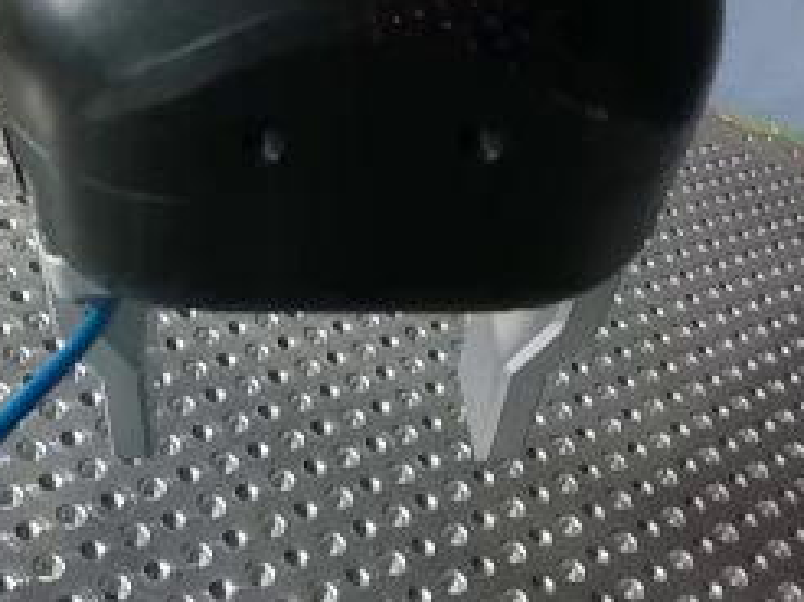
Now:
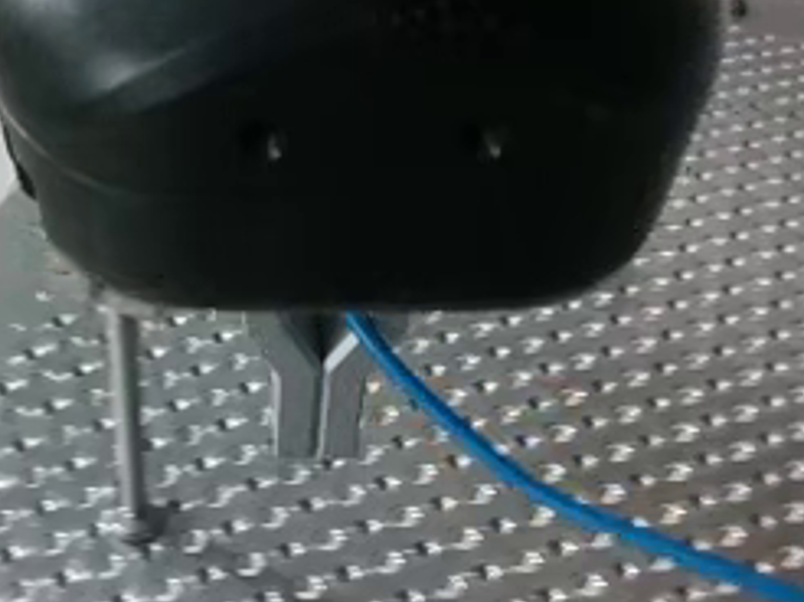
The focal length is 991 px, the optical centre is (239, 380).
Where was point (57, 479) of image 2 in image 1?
out of view
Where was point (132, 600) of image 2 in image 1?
out of view
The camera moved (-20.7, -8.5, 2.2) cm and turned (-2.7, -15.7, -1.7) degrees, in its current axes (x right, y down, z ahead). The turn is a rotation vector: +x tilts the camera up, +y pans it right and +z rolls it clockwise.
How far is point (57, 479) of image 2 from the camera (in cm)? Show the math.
Same point in image 1: out of view, so can't triangulate
Depth ≈ 33.8 cm
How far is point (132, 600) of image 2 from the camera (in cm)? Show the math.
Same point in image 1: out of view, so can't triangulate
Depth ≈ 30.9 cm
